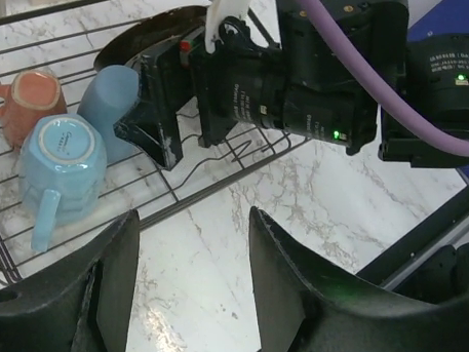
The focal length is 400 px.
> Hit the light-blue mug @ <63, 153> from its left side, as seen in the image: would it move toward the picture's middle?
Yes.
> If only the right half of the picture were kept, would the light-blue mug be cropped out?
Yes.
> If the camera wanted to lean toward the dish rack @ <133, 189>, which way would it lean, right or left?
Left.
